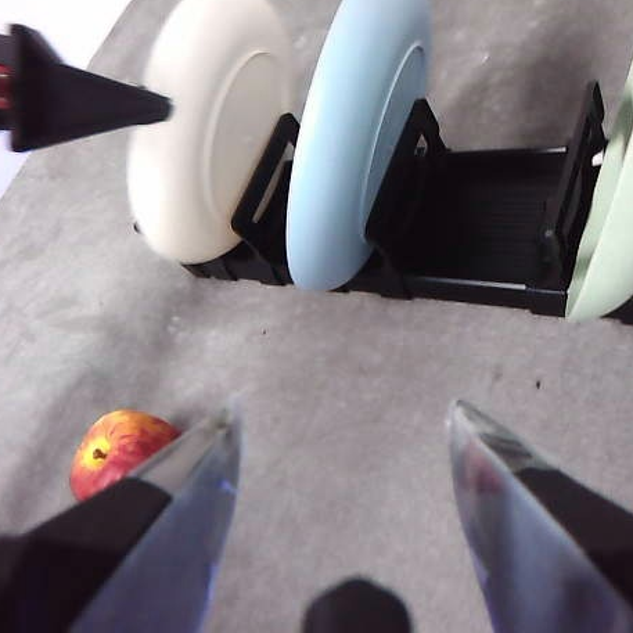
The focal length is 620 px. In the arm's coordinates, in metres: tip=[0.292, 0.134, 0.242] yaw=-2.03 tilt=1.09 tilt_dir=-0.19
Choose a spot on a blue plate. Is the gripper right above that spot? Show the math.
Blue plate: pixel (369, 79)
Going straight down, the gripper lands at: (558, 620)
Offset right in the picture ≈ -0.014 m
Offset up in the picture ≈ 0.205 m
Picture right, in the arm's axes = (cos(yaw), sin(yaw)) = (cos(-2.03), sin(-2.03)) = (-0.443, -0.896)
Picture up, in the arm's axes = (-sin(yaw), cos(yaw)) = (0.896, -0.443)
Move = offset right × picture right + offset up × picture up = -0.014 × (-0.443, -0.896) + 0.205 × (0.896, -0.443) = (0.190, -0.078) m
New position = tip + move = (0.292, 0.134) + (0.190, -0.078) = (0.482, 0.056) m
Distance to move = √(0.190² + (-0.078)²) = 0.205 m
Lined up (within 0.02 m)? 0.205 ≥ 0.02, so no
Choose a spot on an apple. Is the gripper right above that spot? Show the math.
Apple: pixel (122, 438)
Going straight down, the gripper lands at: (558, 620)
Offset right in the picture ≈ -0.248 m
Offset up in the picture ≈ 0.117 m
Picture right, in the arm's axes = (cos(yaw), sin(yaw)) = (cos(-2.03), sin(-2.03)) = (-0.443, -0.896)
Picture up, in the arm's axes = (-sin(yaw), cos(yaw)) = (0.896, -0.443)
Move = offset right × picture right + offset up × picture up = -0.248 × (-0.443, -0.896) + 0.117 × (0.896, -0.443) = (0.215, 0.170) m
New position = tip + move = (0.292, 0.134) + (0.215, 0.170) = (0.507, 0.304) m
Distance to move = √(0.215² + 0.170²) = 0.274 m
Lined up (within 0.02 m)? 0.274 ≥ 0.02, so no
